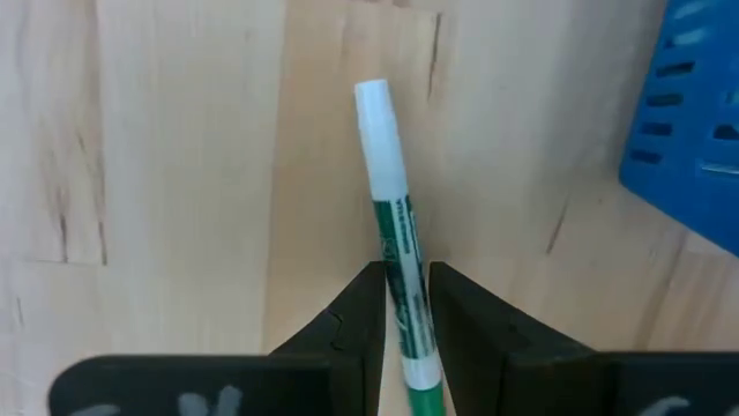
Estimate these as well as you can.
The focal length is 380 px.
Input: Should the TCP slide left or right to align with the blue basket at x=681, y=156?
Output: That's right.
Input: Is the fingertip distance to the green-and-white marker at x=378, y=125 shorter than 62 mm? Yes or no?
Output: yes
